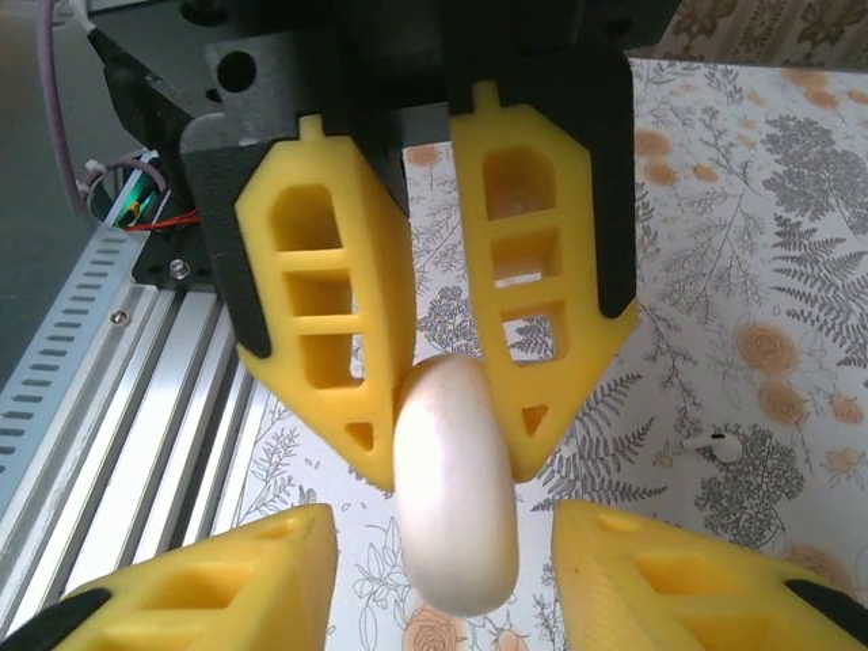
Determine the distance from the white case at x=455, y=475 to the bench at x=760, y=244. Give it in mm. 416 millimeters.
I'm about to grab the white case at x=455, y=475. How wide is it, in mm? 19 millimeters.
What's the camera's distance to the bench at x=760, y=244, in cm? 40.5 centimeters.
